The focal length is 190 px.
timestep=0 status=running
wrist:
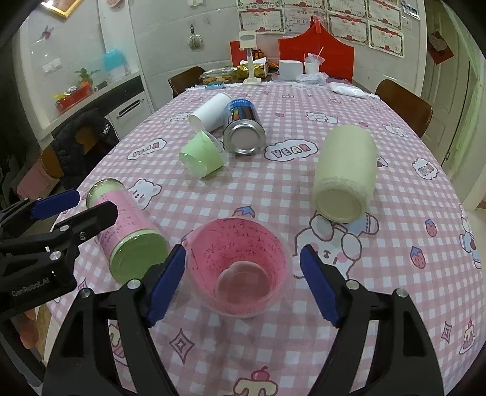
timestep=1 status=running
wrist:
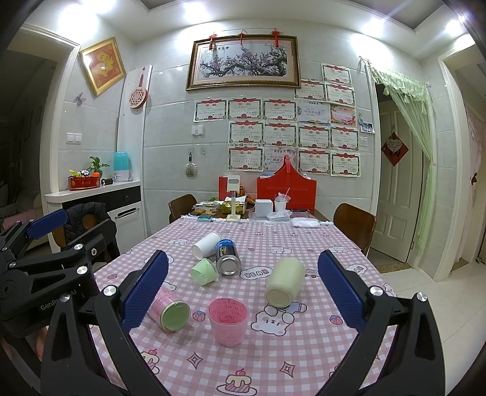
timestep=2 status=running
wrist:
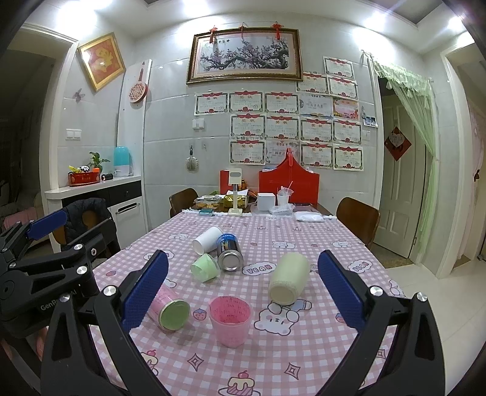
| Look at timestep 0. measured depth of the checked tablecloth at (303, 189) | 9.3 in |
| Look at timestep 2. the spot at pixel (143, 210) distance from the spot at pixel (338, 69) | 85.0 in |
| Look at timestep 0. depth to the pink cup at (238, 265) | 6.5 in |
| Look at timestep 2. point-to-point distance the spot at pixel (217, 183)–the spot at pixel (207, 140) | 13.8 in |
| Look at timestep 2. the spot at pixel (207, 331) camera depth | 10.2 in |
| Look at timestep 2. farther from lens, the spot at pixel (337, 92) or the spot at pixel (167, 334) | the spot at pixel (337, 92) |
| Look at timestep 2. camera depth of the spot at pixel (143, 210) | 62.5 in |
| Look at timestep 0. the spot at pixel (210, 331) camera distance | 5.2 in |
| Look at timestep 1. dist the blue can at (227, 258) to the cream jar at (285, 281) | 6.7 in |
